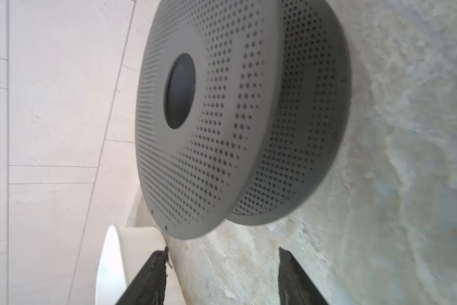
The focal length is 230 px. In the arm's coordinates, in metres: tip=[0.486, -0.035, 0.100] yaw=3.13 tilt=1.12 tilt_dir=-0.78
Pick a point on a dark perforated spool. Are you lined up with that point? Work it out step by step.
Dark perforated spool: pixel (298, 154)
Going straight down, the gripper lands at: (326, 238)
Gap right in the picture ≈ -0.013 m
Gap up in the picture ≈ 0.049 m
Picture right, in the arm's axes = (cos(yaw), sin(yaw)) = (cos(3.13), sin(3.13)) = (-1.000, 0.012)
Picture up, in the arm's axes = (-sin(yaw), cos(yaw)) = (-0.012, -1.000)
Move = gap right × picture right + gap up × picture up = -0.013 × (-1.000, 0.012) + 0.049 × (-0.012, -1.000) = (0.012, -0.049) m
Goal = tip + move = (0.486, -0.035) + (0.012, -0.049) = (0.498, -0.084) m
Distance to move = √(0.012² + (-0.049)²) = 0.050 m
Lined up (within 0.02 m)? 0.050 ≥ 0.02, so no
